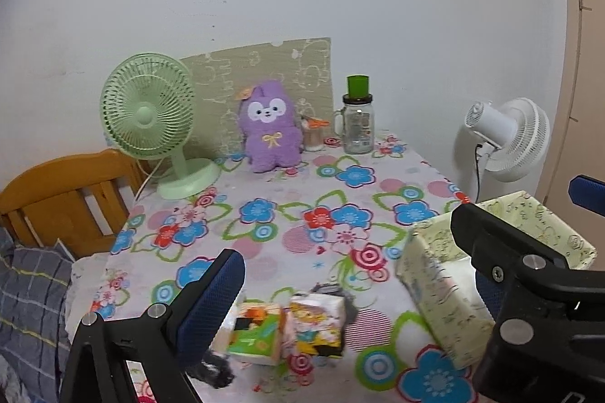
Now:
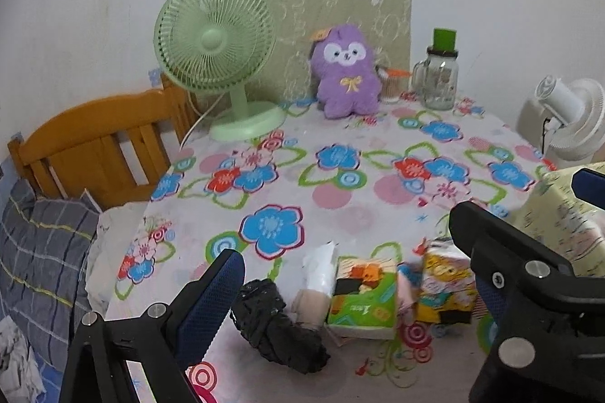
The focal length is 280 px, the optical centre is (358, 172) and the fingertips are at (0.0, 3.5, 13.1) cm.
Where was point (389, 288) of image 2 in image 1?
[270, 326]
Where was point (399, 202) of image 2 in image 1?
[301, 251]
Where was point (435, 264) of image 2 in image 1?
[296, 309]
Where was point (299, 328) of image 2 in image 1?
[211, 354]
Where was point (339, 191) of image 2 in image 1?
[254, 243]
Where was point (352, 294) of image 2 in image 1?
[244, 330]
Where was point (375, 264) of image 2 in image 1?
[262, 307]
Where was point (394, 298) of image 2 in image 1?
[274, 334]
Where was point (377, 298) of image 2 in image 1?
[261, 333]
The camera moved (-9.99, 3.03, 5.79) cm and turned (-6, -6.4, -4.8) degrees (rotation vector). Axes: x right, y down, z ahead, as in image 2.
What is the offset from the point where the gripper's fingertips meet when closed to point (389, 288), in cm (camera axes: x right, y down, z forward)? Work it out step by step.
Same point in image 1: (270, 326)
Lens distortion: too large to triangulate
Depth by eye: about 21.6 cm
Right of the camera: about 2.6 cm
Down from the camera: about 9.6 cm
Offset = (right, down, depth) - fingertips = (2.6, 9.6, 21.6) - (0.0, 3.5, 13.1) = (2.6, 6.1, 8.5) cm
If I closed now, would that point be between the fingertips? no
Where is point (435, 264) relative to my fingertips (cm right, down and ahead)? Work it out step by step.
Same point in image 1: (296, 309)
Lens distortion: too large to triangulate
Depth by eye: about 20.0 cm
Right of the camera: about 5.9 cm
Down from the camera: about 7.1 cm
Offset = (right, down, depth) - fingertips = (5.9, 7.1, 20.0) - (0.0, 3.5, 13.1) = (5.9, 3.6, 6.9) cm
If I closed now, would that point be between the fingertips? no
